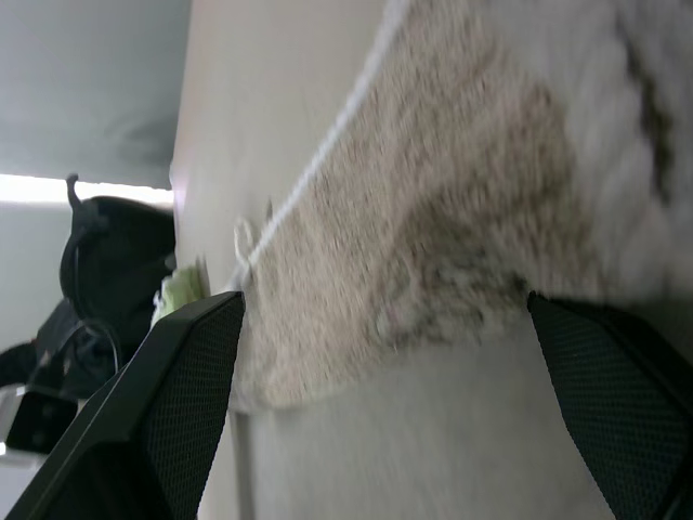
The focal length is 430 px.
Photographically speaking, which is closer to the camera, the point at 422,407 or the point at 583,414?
the point at 583,414

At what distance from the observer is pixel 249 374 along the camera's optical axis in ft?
1.083

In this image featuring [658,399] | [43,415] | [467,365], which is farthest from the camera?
[43,415]

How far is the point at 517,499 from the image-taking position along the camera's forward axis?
0.384 feet

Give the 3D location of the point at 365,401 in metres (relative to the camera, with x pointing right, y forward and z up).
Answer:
(0.010, 0.185, -0.061)

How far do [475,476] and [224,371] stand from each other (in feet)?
0.293

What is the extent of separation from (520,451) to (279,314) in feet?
0.571

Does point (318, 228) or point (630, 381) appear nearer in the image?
point (630, 381)

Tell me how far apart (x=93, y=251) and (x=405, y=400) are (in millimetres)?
890

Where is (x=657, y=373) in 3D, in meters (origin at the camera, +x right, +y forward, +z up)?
(0.046, 0.062, -0.016)

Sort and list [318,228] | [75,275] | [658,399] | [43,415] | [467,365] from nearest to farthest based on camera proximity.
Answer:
1. [658,399]
2. [467,365]
3. [318,228]
4. [43,415]
5. [75,275]

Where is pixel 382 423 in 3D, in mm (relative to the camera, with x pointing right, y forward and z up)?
(17, 175, -66)

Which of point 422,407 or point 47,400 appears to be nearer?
point 422,407

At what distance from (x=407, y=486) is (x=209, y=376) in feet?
0.385

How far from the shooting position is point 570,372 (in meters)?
0.083

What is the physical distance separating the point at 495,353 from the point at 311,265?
0.382ft

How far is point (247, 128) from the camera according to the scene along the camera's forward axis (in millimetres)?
353

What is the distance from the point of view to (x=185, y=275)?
22.04 inches

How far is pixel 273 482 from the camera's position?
0.305 m

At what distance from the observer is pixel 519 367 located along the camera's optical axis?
0.361 feet

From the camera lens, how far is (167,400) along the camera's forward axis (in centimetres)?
6.1

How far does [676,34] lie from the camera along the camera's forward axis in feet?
0.264
